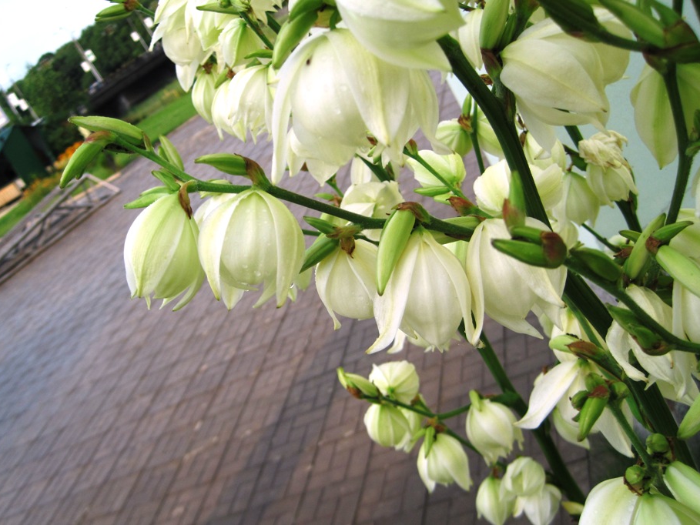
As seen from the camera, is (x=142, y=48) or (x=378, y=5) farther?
(x=142, y=48)

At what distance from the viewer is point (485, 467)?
2994mm

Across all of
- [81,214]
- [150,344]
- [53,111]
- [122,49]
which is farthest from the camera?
[122,49]

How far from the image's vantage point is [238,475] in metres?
3.63

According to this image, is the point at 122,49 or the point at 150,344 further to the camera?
the point at 122,49

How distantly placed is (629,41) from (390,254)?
0.74 feet

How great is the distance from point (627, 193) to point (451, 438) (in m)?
0.84

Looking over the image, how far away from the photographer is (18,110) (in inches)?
824

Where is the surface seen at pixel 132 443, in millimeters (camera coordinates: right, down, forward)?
(-1468, 1217, 4400)

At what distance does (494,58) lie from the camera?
54cm

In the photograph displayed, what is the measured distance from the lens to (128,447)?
14.3 ft

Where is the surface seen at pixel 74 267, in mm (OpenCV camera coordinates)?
(-3800, 69, 8986)

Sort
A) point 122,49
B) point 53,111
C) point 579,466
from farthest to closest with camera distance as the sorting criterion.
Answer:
point 122,49, point 53,111, point 579,466

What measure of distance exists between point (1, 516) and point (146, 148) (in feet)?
15.2

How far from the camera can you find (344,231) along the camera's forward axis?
25.0 inches

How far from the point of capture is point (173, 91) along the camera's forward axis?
1913 centimetres

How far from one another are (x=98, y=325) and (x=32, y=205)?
1121 centimetres

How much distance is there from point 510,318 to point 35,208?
13.6 metres

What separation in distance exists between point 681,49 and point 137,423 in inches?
184

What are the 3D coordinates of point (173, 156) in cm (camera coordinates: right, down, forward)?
(-20, -12, 74)

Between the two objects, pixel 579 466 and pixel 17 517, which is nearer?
pixel 579 466

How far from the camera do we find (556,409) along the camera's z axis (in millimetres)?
1224

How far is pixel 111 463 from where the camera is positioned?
4297 mm
